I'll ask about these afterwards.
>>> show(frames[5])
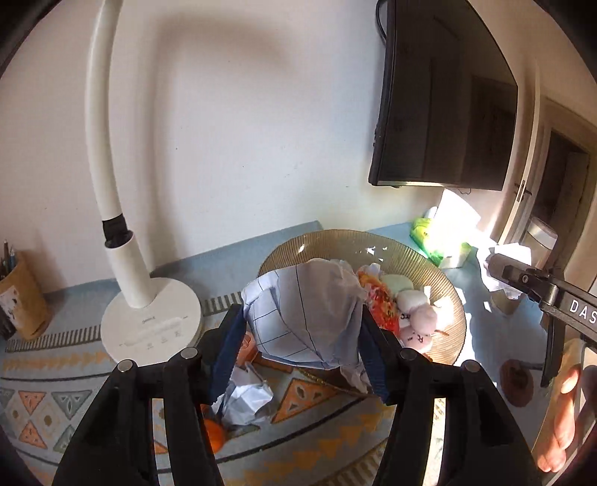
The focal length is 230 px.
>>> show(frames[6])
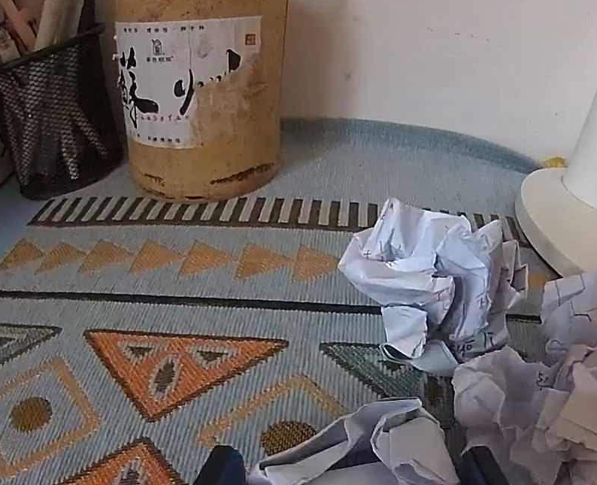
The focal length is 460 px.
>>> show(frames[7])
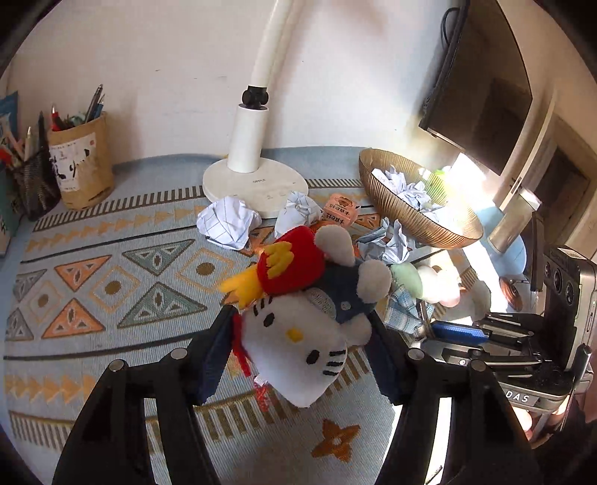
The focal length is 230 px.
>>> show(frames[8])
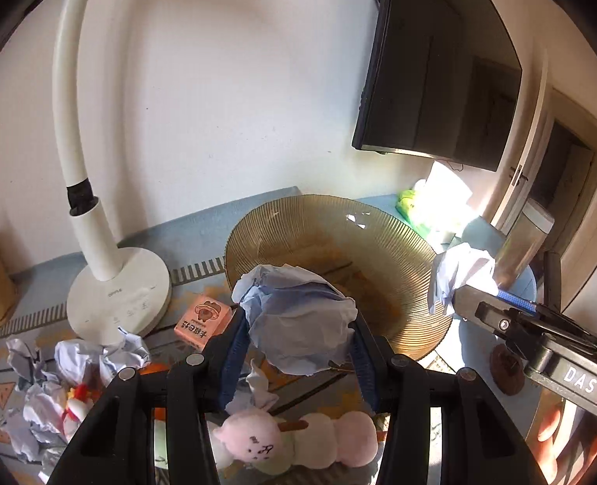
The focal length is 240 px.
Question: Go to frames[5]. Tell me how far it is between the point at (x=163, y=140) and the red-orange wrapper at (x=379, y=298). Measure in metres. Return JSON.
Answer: {"result_m": 0.332}

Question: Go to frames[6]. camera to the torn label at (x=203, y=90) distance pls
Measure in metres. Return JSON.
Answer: {"result_m": 0.222}

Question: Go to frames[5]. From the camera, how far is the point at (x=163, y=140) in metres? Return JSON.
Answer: {"result_m": 0.242}

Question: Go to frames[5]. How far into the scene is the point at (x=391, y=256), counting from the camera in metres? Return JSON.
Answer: {"result_m": 0.349}

